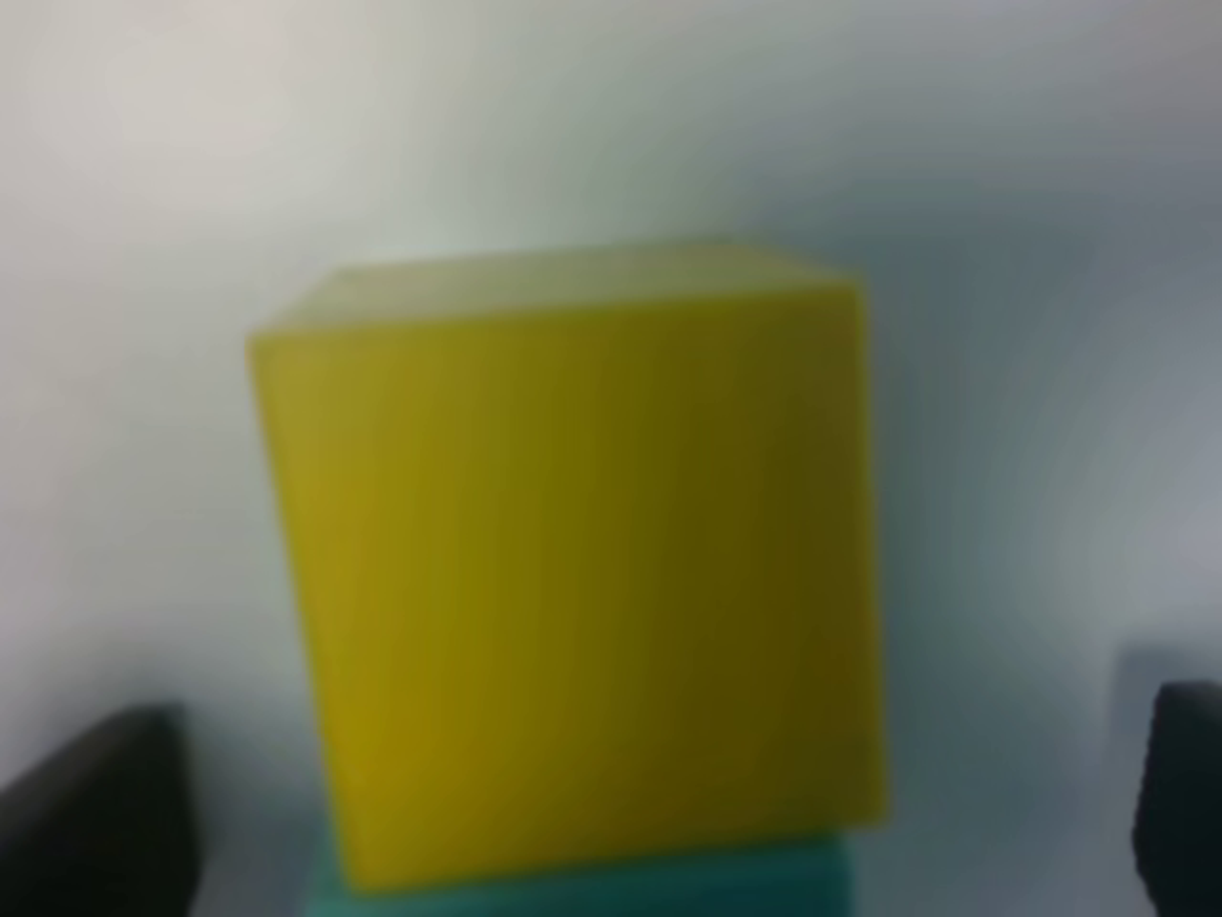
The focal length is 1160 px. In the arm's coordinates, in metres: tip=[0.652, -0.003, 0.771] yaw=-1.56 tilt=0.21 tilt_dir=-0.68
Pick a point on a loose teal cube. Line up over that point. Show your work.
Loose teal cube: pixel (573, 889)
Spot straight below the gripper: (630, 728)
Gap right in the image ~ -0.011 m
Gap up in the image ~ 0.005 m (as if seen from straight overhead; perspective puts the point's pixel below the landing spot)
Image right, in the arm's axes = (cos(yaw), sin(yaw)) = (cos(-1.56), sin(-1.56)) = (0.011, -1.000)
Image up, in the arm's axes = (-sin(yaw), cos(yaw)) = (1.000, 0.011)
Move = gap right * image right + gap up * image up = -0.011 * (0.011, -1.000) + 0.005 * (1.000, 0.011) = (0.005, 0.011) m
Goal = tip + move = (0.652, -0.003) + (0.005, 0.011) = (0.657, 0.008) m
Distance to move = sqrt(0.005**2 + 0.011**2) = 0.012 m
Lined up before moving (within 0.02 m)? 0.012 < 0.02, so yes
